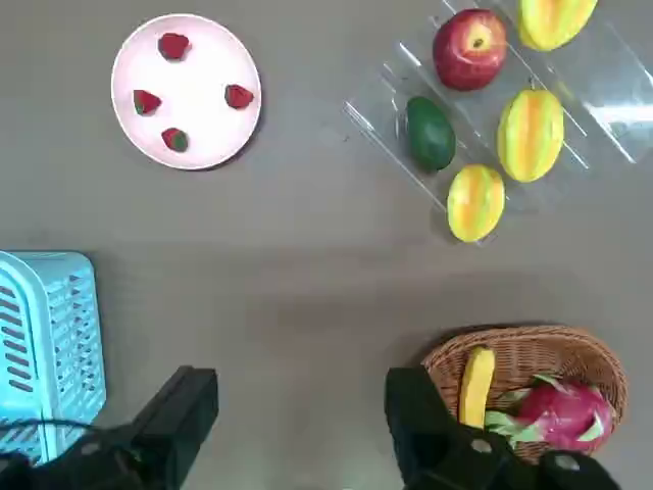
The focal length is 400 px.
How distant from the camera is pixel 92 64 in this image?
53.3cm

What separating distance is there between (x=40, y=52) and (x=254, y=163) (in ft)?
1.042

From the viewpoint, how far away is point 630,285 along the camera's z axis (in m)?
0.634

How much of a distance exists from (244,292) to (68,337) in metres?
0.233

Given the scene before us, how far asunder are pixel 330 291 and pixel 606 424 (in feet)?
1.448

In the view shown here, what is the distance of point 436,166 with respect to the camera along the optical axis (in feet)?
1.683

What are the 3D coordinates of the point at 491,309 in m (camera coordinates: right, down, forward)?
(0.259, 0.097, 0.631)

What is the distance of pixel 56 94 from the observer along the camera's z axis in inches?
21.20

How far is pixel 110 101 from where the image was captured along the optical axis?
21.41 inches

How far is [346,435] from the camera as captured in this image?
0.663m

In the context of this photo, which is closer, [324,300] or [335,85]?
[335,85]

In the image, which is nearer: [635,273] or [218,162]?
[218,162]

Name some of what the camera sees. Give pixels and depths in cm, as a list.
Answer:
- blue plastic basket [47, 347]: 42.6 cm
- topmost star fruit [555, 19]: 36.3 cm
- pink plate [204, 127]: 55.0 cm

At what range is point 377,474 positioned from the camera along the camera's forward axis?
2.236 ft

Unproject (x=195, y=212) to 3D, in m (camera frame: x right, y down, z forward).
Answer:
(-0.197, -0.053, 0.579)

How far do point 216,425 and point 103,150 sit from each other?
461 mm

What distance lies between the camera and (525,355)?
2.051 ft

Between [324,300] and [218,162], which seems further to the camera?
[324,300]
